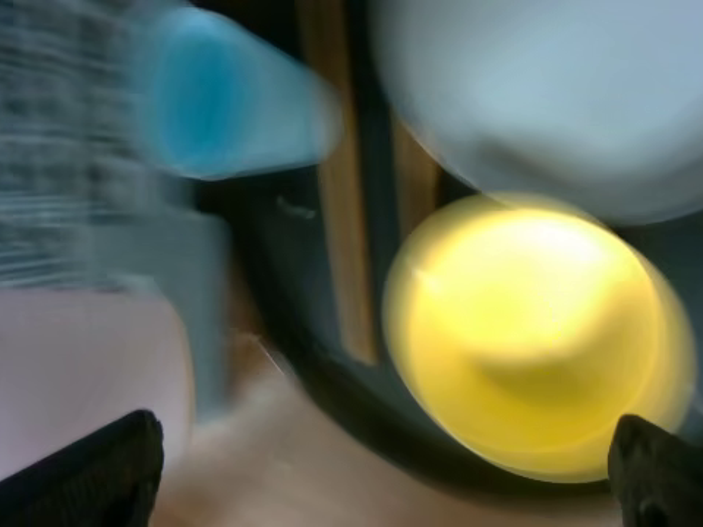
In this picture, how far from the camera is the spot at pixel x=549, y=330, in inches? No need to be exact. The spot at pixel x=549, y=330 sits 10 inches from the camera.
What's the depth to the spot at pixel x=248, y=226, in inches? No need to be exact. The distance from the camera to the spot at pixel x=248, y=226 is 13 inches.
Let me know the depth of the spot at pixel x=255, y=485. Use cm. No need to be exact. The estimated depth of the spot at pixel x=255, y=485 from the camera is 38 centimetres.
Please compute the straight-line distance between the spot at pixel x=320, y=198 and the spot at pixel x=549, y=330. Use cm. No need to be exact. The vector from the spot at pixel x=320, y=198 to the spot at pixel x=549, y=330 has a length of 16 centimetres.
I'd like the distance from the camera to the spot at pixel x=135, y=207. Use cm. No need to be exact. The range from the camera to the spot at pixel x=135, y=207 is 30 centimetres.
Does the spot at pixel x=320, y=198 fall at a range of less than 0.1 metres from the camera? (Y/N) N.
